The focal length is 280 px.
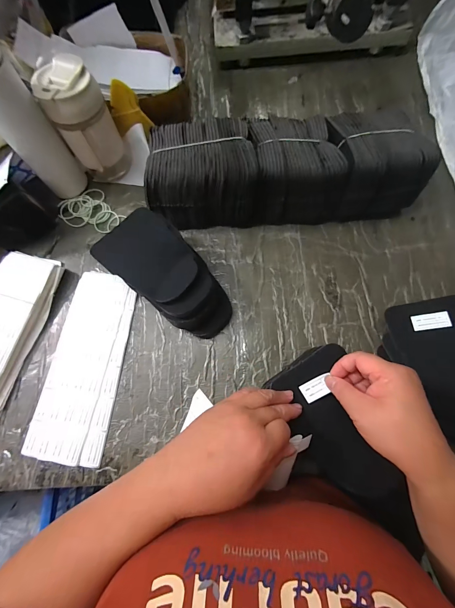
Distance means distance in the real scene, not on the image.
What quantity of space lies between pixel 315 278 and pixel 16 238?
46.7 centimetres

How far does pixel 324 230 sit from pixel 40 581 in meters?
0.52

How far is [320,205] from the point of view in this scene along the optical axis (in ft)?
1.37

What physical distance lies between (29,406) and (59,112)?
40.2cm

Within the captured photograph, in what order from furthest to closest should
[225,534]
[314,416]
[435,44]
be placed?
[435,44] > [314,416] > [225,534]

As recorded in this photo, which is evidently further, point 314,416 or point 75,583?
point 314,416

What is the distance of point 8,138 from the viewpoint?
0.38 metres

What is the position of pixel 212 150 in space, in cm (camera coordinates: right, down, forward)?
(-2.1, -21.1, 39.3)

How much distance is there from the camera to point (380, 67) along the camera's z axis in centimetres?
54.4

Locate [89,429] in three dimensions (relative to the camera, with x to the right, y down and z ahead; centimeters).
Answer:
(-18.5, 16.7, 38.0)

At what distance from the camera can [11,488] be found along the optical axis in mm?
365

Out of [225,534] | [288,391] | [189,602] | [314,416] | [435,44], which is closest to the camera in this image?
[189,602]

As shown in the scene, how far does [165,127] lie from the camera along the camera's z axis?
433 millimetres

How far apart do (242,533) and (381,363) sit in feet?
0.63

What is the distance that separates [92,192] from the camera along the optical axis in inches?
19.45

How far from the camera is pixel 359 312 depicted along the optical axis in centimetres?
41.8

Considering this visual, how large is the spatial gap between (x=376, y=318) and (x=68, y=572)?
440mm

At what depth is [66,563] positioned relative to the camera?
9.59 inches

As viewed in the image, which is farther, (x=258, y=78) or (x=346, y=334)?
(x=258, y=78)

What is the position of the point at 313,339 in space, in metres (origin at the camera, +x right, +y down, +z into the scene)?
(0.125, 0.051, 0.411)

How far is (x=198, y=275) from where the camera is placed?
0.36m

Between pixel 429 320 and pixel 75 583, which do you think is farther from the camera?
pixel 429 320

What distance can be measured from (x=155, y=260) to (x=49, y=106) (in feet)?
0.78
